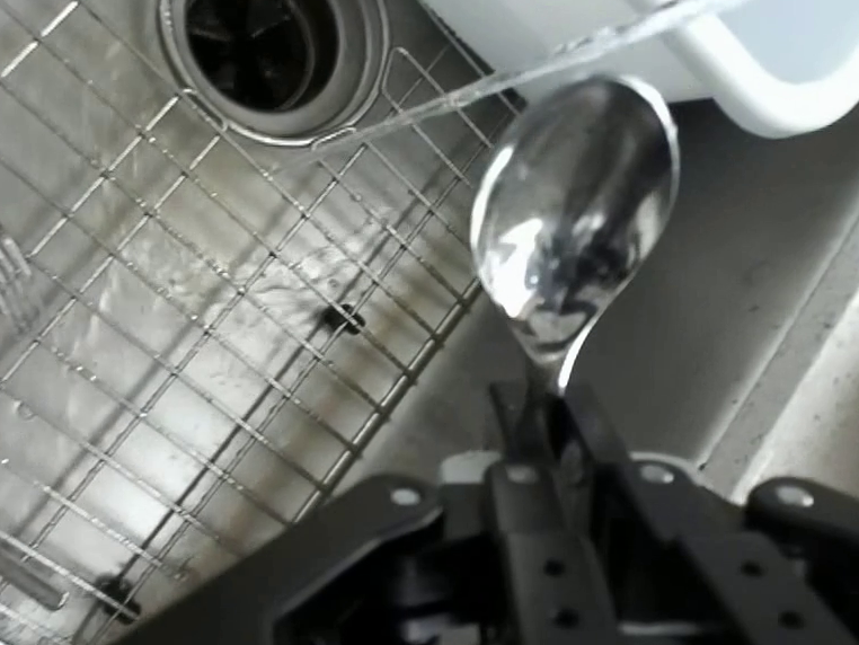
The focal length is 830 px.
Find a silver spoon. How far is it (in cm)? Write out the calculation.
Pixel: (574, 194)
Opposite edges: (501, 308), (647, 85)
Size in pixels = √((647 − 501)² + (308 − 85)²) = 267 px
Real size ≈ 5.1 cm
Depth = focal length × real size ÷ size in pixels = 830 × 5.1 ÷ 267 = 15.9 cm
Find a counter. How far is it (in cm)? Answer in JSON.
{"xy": [844, 429], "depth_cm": 30.4}
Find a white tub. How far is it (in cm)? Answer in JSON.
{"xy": [515, 1], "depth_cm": 37.4}
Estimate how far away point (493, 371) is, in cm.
46.3
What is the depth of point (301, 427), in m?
0.450
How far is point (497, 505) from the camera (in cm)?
12.0
